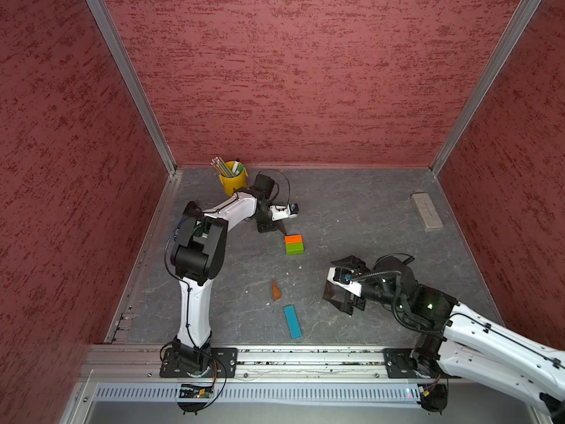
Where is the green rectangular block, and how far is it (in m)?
(291, 249), 0.943 m
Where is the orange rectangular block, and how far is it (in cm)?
(292, 238), 97.7 cm
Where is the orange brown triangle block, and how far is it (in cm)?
(277, 293), 85.3 cm
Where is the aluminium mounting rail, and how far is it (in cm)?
(252, 363), 76.6 cm
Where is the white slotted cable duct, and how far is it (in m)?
(169, 391), 0.716 m
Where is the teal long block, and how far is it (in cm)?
(290, 312), 83.4 cm
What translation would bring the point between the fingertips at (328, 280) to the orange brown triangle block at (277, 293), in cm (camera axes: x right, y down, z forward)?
-14.3, 7.8, 11.4
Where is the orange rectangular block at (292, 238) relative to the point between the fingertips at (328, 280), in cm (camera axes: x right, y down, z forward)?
-9.7, -7.2, 23.8
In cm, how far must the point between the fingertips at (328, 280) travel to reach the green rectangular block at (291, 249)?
23.0
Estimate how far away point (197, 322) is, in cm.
61.3
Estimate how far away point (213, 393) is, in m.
0.715
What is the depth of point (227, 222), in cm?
57.4
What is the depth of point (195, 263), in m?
0.552
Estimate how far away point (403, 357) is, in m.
0.760
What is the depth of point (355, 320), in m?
0.834
